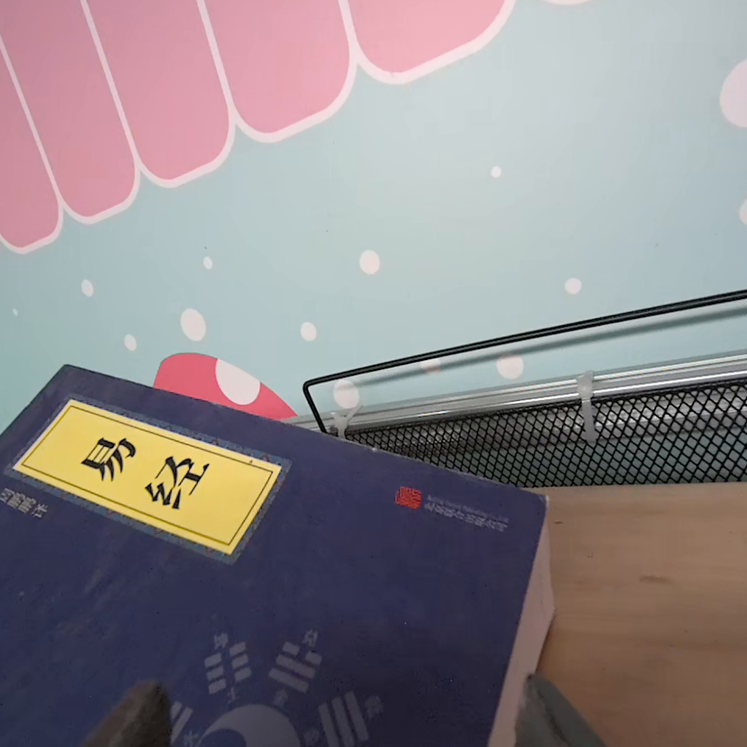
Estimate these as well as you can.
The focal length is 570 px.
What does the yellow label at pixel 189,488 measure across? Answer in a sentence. The width across the yellow label at pixel 189,488 works out to 3.0 centimeters.
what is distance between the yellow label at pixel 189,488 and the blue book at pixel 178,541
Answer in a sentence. The actual distance between the yellow label at pixel 189,488 and the blue book at pixel 178,541 is close to 1.7 centimeters.
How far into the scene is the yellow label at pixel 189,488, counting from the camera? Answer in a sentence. Seen from the camera, the yellow label at pixel 189,488 lies at a depth of 17.6 centimeters.
